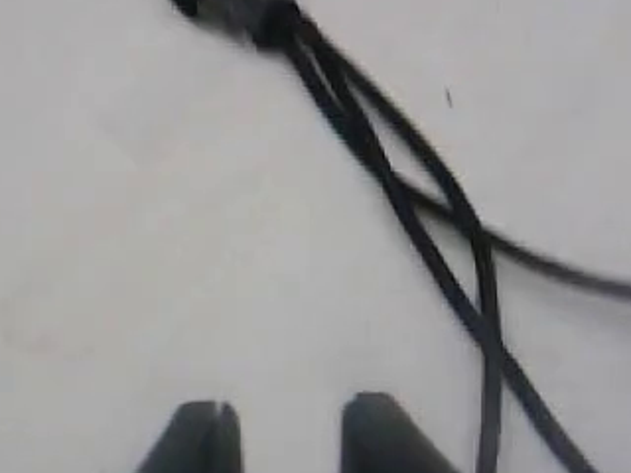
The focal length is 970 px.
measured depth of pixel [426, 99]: 16 inches
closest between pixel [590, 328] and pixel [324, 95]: Pixel [590, 328]
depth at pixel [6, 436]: 14 inches
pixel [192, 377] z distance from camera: 14 inches
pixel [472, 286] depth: 14 inches
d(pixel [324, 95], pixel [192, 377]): 5 inches
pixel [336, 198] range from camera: 15 inches
